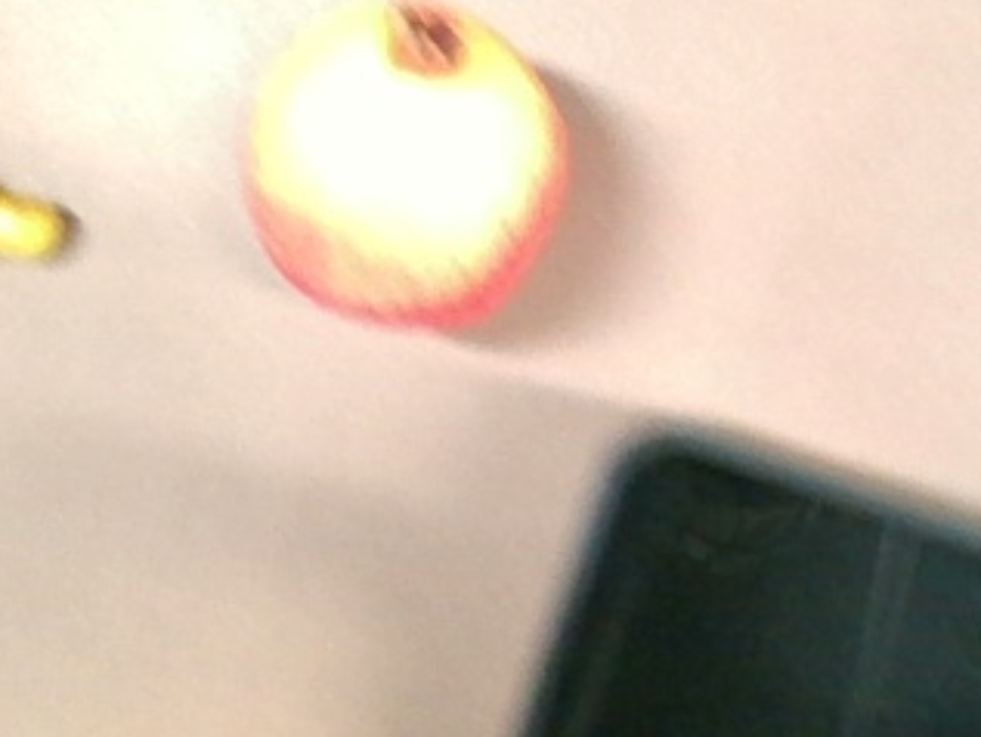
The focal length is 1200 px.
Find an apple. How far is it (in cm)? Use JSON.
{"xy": [410, 140], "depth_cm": 26.4}
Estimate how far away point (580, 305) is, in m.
0.336
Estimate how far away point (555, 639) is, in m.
0.347
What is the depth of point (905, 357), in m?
0.324
